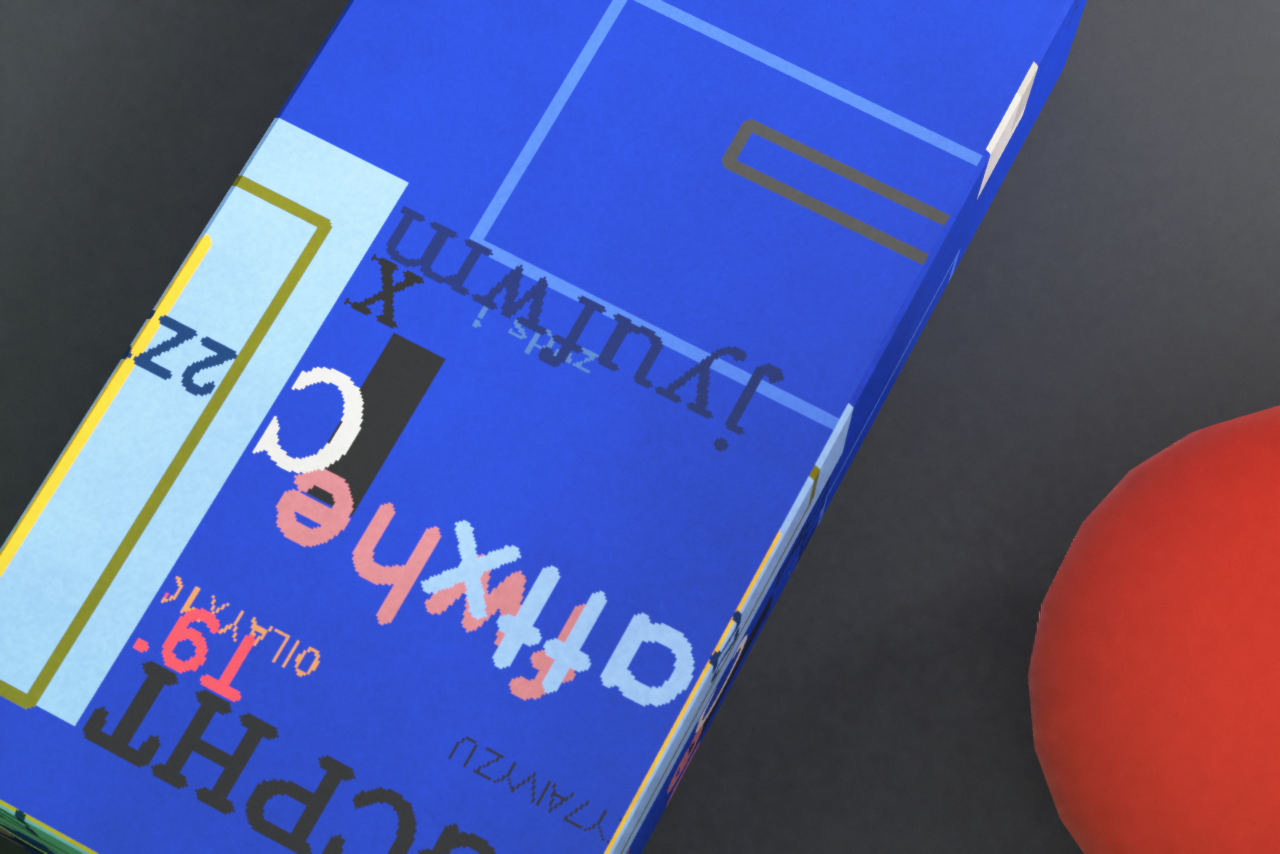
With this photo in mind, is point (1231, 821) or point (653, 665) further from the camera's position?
point (653, 665)

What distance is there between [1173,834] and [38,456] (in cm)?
17.1

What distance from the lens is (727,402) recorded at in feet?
1.21

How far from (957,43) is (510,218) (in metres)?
0.07

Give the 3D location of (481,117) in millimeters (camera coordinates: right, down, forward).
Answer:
(-21, -41, 383)

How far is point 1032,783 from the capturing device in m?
0.40

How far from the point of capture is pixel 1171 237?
423mm

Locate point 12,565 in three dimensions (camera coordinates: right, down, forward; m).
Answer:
(-0.079, 0.018, 0.361)

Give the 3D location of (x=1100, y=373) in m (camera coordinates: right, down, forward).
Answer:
(0.067, -0.008, 0.416)

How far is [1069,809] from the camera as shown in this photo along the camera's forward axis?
0.36 meters

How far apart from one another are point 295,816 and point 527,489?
0.166 feet

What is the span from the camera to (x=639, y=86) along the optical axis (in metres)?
0.39

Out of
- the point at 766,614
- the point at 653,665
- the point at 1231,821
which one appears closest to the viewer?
the point at 1231,821

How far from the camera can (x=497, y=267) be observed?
37.6cm

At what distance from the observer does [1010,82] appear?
38.5cm

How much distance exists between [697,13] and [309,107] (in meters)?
0.05

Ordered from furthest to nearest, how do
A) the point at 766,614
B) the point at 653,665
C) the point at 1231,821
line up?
the point at 766,614 → the point at 653,665 → the point at 1231,821

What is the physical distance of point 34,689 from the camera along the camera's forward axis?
0.36 m

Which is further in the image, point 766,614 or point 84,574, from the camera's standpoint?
point 766,614

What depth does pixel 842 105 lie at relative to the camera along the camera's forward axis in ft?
1.26

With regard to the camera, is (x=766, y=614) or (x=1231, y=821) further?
(x=766, y=614)

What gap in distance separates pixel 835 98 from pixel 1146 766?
101 millimetres

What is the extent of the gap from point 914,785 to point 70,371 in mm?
135
